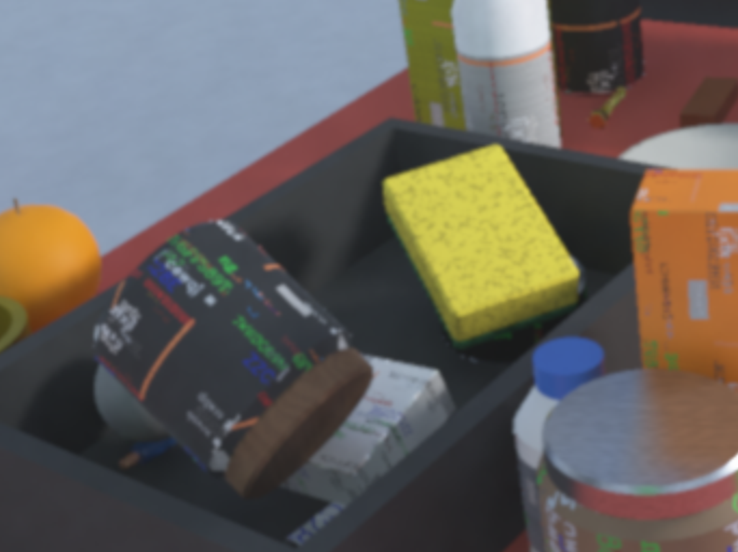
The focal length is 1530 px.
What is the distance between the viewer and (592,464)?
56.7 centimetres

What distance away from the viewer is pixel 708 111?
1.087 meters

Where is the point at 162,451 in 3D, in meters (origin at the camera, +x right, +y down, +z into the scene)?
(-0.110, 0.094, 0.822)

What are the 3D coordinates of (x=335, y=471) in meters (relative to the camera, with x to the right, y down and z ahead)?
(-0.015, 0.089, 0.706)

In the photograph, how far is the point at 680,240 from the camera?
23.48 inches

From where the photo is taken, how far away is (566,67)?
1.170 meters

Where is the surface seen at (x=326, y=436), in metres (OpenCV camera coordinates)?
(-0.019, 0.074, 0.709)

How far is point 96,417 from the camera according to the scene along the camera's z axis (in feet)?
2.752

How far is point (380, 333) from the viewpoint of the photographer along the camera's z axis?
902 mm

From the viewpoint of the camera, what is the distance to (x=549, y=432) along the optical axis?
0.589 meters

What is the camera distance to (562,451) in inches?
22.71

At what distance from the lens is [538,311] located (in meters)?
0.817
